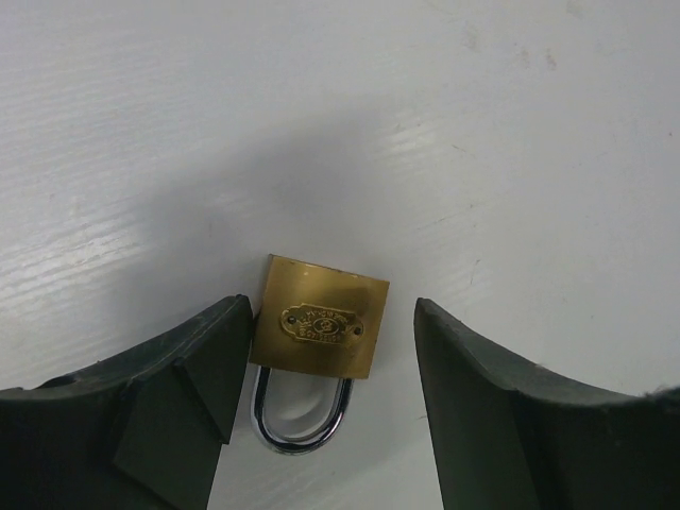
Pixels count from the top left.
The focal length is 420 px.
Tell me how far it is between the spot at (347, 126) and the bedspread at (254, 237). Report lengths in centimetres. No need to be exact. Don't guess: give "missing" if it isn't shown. missing
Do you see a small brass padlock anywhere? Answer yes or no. Yes
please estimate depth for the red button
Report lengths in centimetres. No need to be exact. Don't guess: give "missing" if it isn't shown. missing
